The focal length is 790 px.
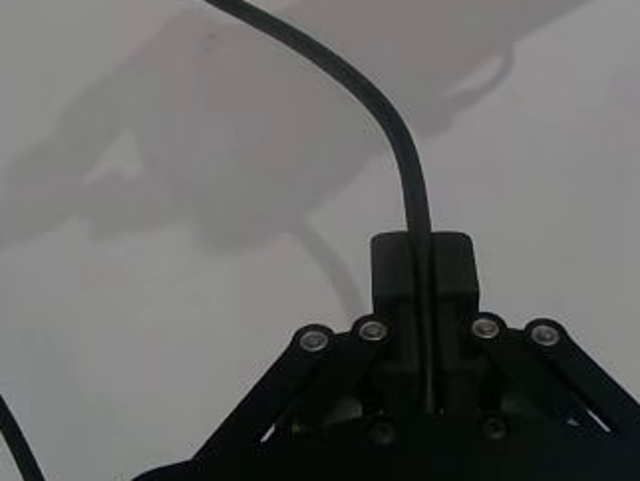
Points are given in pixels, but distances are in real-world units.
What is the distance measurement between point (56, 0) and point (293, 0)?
14.0cm

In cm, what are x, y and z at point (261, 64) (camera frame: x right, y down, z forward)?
(-2.5, -7.5, 33.2)

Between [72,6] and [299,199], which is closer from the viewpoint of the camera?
[299,199]

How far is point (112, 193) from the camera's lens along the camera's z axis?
1.070ft

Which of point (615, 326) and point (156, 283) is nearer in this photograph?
point (615, 326)

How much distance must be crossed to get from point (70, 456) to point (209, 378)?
0.054 meters

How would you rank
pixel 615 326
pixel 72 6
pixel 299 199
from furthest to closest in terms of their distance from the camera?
pixel 72 6, pixel 299 199, pixel 615 326

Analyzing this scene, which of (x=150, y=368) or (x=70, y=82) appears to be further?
(x=70, y=82)

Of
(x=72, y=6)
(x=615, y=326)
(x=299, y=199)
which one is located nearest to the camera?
(x=615, y=326)

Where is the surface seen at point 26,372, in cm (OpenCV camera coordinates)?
(-10.7, 4.8, 30.2)

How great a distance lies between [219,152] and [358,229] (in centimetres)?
7.3

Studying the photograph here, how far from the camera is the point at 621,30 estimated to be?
0.271 metres

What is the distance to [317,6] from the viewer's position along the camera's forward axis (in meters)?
0.329

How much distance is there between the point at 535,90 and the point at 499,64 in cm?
1.9

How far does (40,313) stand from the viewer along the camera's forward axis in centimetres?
31.3

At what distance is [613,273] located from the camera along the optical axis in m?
0.236

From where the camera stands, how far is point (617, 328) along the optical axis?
0.228 m

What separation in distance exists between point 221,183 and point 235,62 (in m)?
0.061

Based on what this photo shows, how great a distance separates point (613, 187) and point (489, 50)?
74 mm

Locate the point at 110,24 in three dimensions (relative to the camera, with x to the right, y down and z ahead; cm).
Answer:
(-10.0, -10.4, 37.8)

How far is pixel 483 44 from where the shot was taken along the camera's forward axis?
11.40 inches

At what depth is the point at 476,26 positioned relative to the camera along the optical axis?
0.295 m

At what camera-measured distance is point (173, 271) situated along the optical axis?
29.9cm
